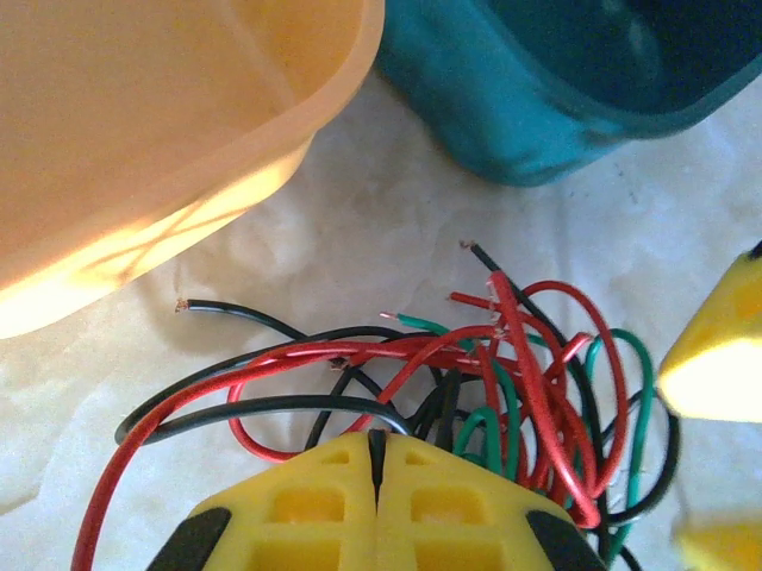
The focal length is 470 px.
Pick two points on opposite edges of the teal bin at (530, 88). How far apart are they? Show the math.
Real size ≈ 10.8 cm
Edge pixels: (403, 93), (736, 93)
Size in the image = 736 - 403 = 333 px
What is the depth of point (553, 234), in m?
0.193
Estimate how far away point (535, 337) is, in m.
0.166
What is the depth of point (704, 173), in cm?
22.7
